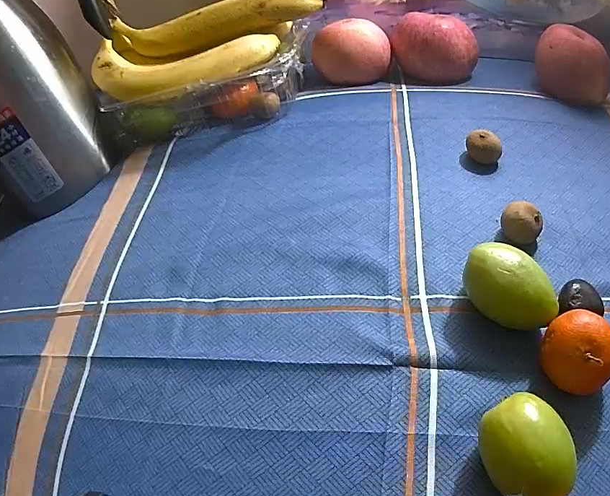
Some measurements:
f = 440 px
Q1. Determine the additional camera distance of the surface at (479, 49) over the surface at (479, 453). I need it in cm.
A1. 24 cm

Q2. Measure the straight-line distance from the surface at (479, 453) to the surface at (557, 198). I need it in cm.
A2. 19 cm

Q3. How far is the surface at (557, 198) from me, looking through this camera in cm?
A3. 27 cm

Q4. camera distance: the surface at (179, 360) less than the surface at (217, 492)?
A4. no

